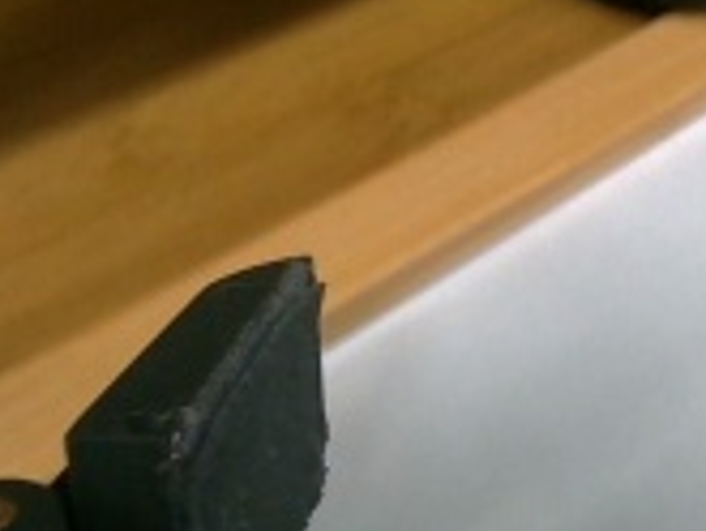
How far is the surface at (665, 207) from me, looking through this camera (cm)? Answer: 16.7 cm
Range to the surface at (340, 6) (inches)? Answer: 8.0 in
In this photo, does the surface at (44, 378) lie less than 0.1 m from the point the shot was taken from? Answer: no
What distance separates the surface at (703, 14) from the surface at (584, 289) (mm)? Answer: 72 mm
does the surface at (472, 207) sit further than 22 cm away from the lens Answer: no
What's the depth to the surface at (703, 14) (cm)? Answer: 18.6 cm
